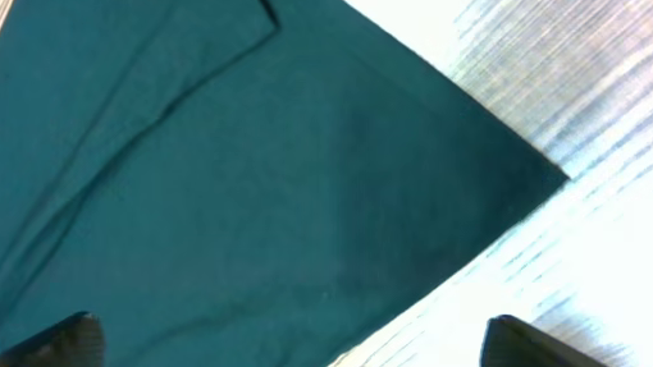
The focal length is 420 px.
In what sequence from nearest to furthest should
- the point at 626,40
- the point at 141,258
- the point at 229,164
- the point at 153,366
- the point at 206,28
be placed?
the point at 626,40
the point at 206,28
the point at 229,164
the point at 141,258
the point at 153,366

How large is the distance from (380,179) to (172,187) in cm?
14.2

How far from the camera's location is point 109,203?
11.61 inches

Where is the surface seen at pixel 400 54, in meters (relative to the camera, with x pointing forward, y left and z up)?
(0.227, -0.039, 0.070)

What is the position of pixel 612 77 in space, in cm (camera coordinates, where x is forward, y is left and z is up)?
(21.2, -13.8, 5.2)

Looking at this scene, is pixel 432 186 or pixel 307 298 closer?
pixel 432 186

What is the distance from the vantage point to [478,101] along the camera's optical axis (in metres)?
0.227

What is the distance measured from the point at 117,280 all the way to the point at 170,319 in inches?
2.08

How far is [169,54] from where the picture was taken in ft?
0.827

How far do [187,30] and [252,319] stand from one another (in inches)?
7.93

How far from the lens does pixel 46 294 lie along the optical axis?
13.26 inches

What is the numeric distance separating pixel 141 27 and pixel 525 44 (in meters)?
0.220

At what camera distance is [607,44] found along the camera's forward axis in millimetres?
208

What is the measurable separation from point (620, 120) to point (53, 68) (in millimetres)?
342

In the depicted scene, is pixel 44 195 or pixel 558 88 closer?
pixel 558 88

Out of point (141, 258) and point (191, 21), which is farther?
point (141, 258)

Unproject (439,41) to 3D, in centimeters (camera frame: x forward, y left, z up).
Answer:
(22.2, -5.9, 7.4)

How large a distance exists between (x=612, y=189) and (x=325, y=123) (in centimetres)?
15.5

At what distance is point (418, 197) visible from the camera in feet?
0.814

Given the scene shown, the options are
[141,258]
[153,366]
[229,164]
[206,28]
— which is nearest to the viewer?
[206,28]

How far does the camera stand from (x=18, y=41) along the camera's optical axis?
0.888 feet

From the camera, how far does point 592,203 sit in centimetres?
23.1

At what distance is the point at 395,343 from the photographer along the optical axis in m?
0.280
